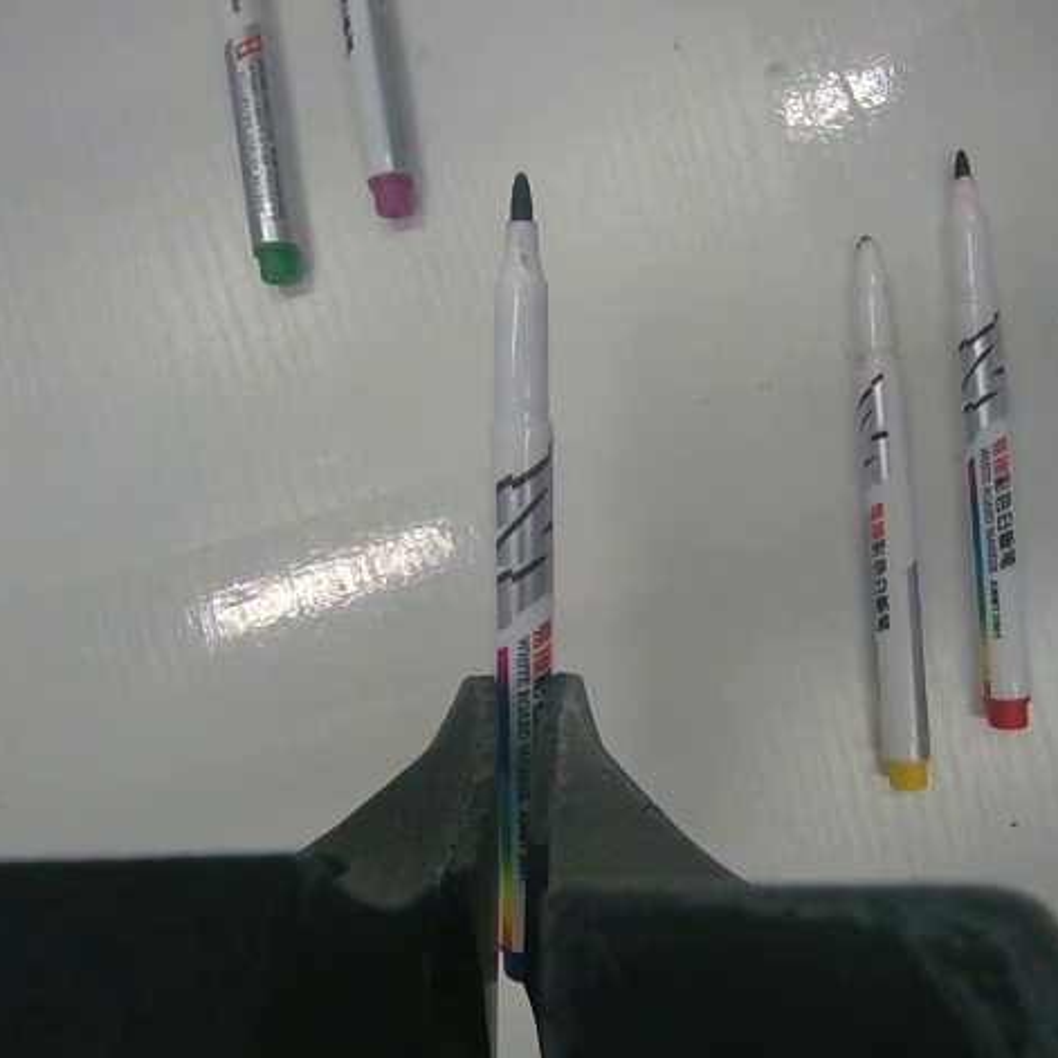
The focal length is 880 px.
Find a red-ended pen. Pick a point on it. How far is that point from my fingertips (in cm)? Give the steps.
Where the fingertips would meet: at (529, 694), depth ≈ 14.8 cm
Red-ended pen: at (980, 425), depth ≈ 20.0 cm
Forward = object depth - fingertip depth = 20.0 - 14.8 = 5.2 cm
Right of the fingertips ≈ 10.1 cm
Down from the fingertips ≈ -5.3 cm
Total distance = √(forward² + right² + down²) = √(5.2² + 10.1² + (-5.3)²) = 12.5 cm
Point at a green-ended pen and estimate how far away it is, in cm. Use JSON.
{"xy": [257, 158], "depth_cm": 20.2}
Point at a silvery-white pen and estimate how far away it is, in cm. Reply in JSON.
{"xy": [522, 425], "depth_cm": 13.1}
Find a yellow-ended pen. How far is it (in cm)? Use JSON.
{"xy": [881, 495], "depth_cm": 20.2}
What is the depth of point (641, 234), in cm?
20.8
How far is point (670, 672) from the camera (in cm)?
21.2
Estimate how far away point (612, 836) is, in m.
0.08
